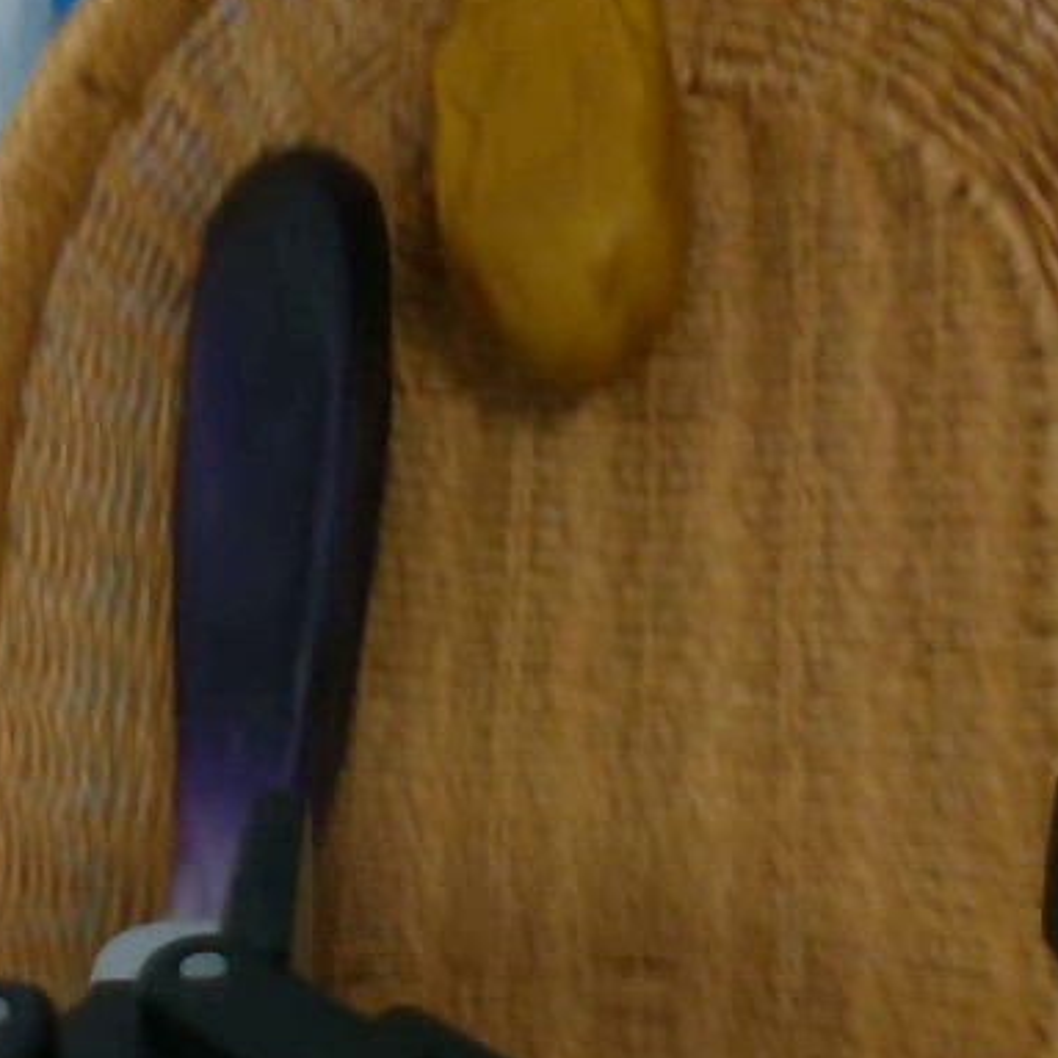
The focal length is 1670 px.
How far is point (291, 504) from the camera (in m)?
0.335
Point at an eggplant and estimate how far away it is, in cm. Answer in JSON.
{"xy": [277, 509], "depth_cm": 33.6}
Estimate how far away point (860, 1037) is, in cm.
30.6
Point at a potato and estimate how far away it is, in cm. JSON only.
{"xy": [564, 175], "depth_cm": 32.1}
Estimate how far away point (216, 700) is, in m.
0.330
